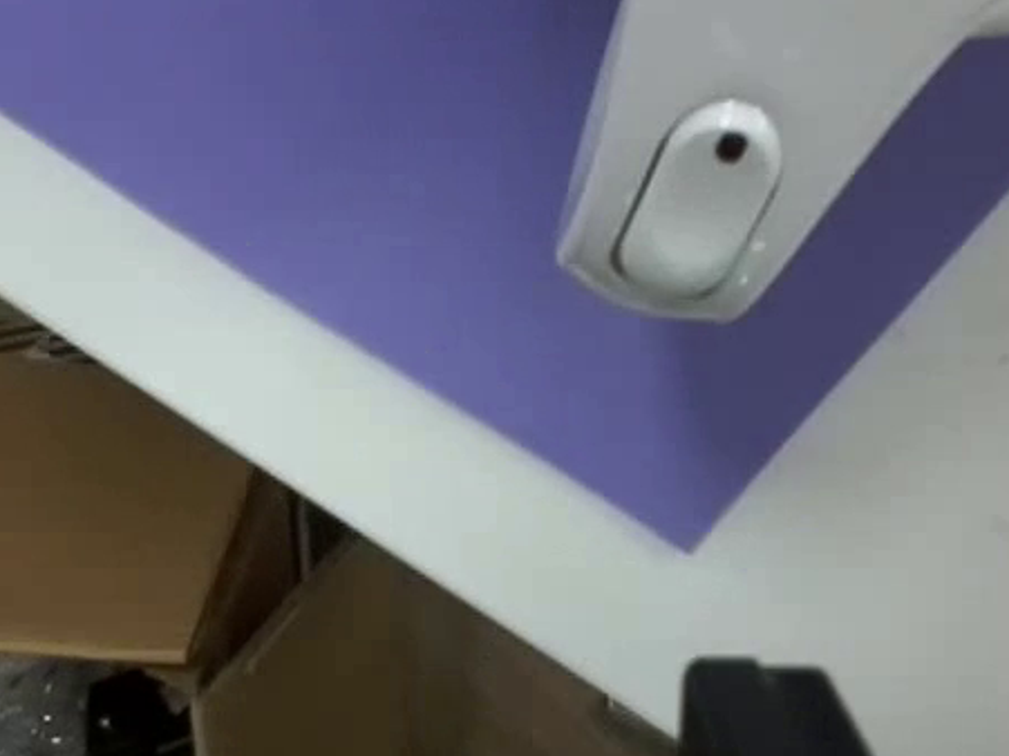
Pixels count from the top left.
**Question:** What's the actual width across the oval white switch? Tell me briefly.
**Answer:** The oval white switch measures 0.6 in across.

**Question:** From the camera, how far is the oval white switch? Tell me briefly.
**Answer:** The oval white switch sits 8.7 in from the camera.

